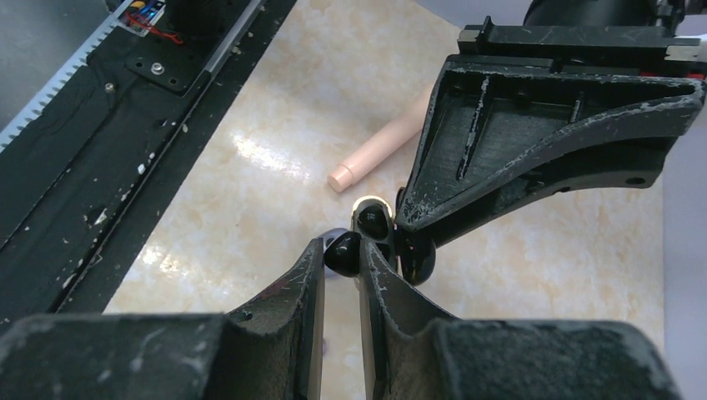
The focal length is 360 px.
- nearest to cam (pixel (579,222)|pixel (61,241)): pixel (61,241)
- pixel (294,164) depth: 17.3 in
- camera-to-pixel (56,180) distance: 13.8 in
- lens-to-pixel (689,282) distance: 21.4 in
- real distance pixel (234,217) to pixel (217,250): 1.6 in
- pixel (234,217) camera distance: 15.7 in
